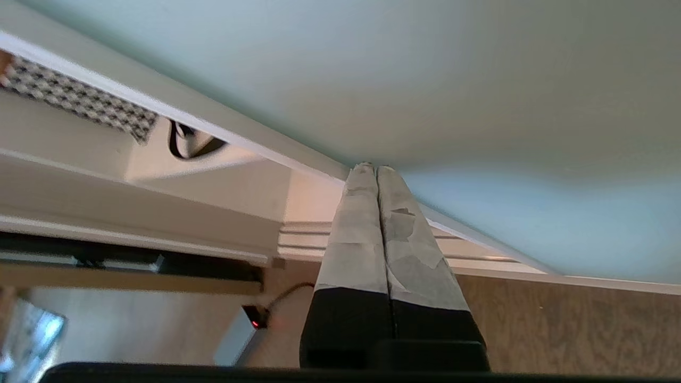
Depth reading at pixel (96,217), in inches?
27.1 in
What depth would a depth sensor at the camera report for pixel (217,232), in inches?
34.9 in
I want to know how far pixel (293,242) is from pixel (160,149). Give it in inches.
19.0 in
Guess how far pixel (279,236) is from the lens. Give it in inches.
41.2 in
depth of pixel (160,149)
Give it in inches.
24.9 in
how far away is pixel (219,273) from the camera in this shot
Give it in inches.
42.0 in
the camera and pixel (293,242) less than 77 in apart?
yes
